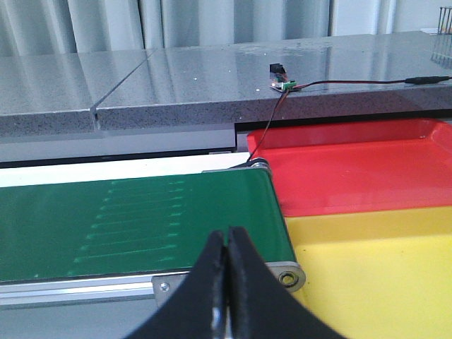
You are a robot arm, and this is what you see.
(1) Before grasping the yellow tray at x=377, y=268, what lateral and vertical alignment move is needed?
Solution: right by 0.146m, down by 0.147m
